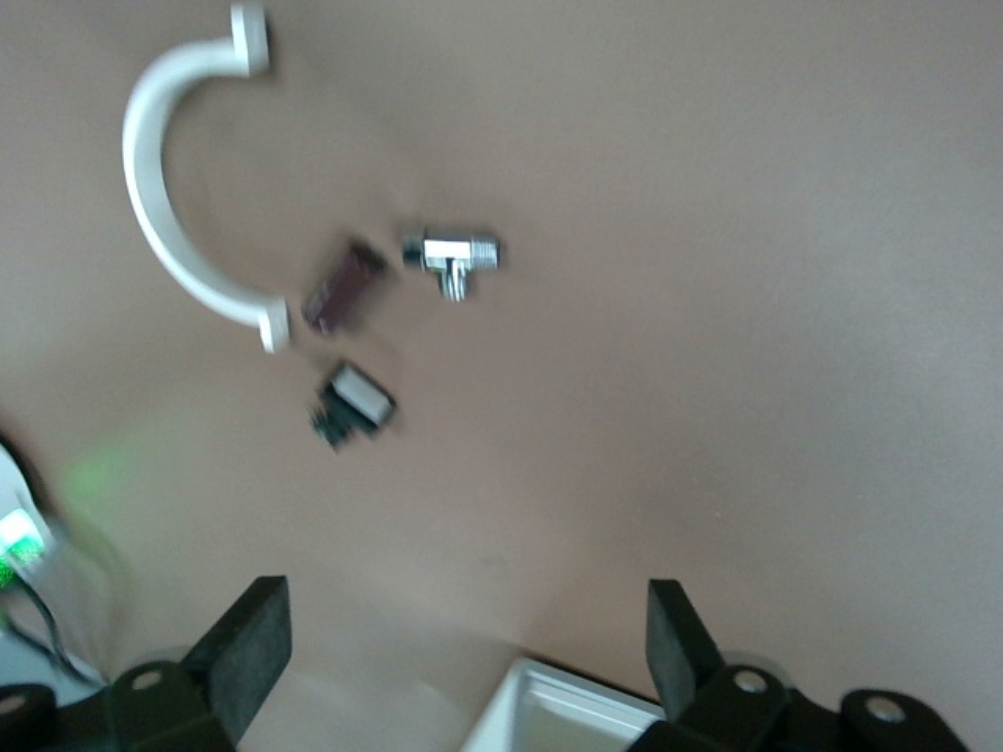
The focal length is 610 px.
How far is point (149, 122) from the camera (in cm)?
36.3
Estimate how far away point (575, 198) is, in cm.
35.6
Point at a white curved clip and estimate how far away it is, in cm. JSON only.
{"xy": [179, 69], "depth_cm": 34.0}
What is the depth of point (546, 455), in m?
0.445
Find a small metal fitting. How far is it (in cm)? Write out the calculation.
Position in the image: (444, 254)
Edge pixels: (405, 262), (489, 269)
Span in pixels = √((489 - 405)² + (269 - 262)²) = 84 px
True span ≈ 5.3 cm
Distance from the camera = focal length × true span / span in pixels = 610 × 5.3 / 84 = 38.5 cm
